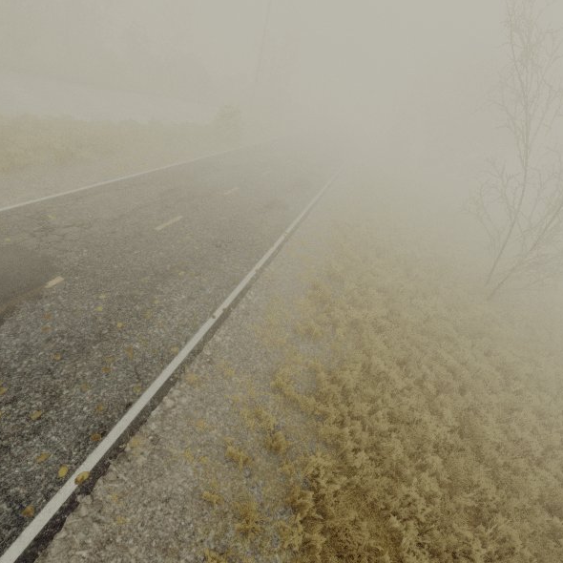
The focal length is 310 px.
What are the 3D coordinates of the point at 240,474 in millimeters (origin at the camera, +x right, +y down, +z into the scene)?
(-725, 3490, 5648)

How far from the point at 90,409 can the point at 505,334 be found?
14.1 metres

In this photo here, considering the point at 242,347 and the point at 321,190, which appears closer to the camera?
the point at 242,347

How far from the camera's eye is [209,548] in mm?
4738

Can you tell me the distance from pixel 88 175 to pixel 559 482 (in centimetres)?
1811

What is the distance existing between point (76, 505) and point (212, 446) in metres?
2.12

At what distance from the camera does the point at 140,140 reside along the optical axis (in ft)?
59.7

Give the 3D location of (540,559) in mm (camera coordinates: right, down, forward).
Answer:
(5140, 5497, 6141)

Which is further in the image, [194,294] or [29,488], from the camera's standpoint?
[194,294]

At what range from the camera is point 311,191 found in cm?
1964

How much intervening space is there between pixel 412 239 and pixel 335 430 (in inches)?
570

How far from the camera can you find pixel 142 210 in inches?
444

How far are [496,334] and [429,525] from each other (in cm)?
819

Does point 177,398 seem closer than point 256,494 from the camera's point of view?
No

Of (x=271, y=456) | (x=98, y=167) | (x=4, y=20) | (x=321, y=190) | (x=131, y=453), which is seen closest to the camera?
(x=131, y=453)

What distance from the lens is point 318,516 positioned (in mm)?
5304

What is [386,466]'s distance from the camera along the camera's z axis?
6.36 metres

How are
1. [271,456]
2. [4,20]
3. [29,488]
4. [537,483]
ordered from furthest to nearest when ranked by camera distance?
[4,20]
[537,483]
[271,456]
[29,488]

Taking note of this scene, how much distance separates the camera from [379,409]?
7.81m

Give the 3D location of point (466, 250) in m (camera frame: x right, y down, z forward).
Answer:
(11.53, -1.96, 18.81)

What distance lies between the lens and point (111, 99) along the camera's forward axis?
24626 mm

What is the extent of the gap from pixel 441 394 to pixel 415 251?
9.65 meters

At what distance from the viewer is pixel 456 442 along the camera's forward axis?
7.62 metres
